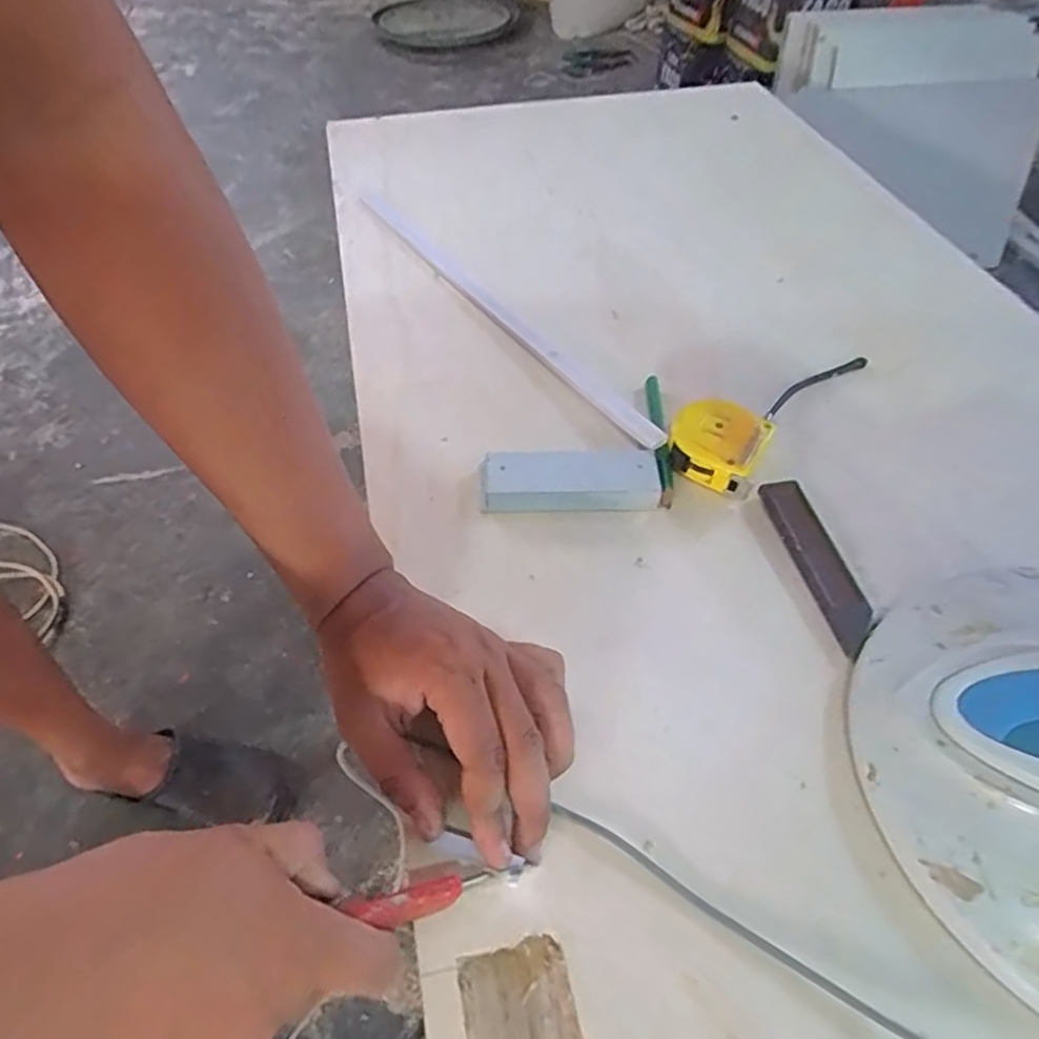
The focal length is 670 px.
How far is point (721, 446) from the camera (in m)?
0.46
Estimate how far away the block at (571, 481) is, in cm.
46.8
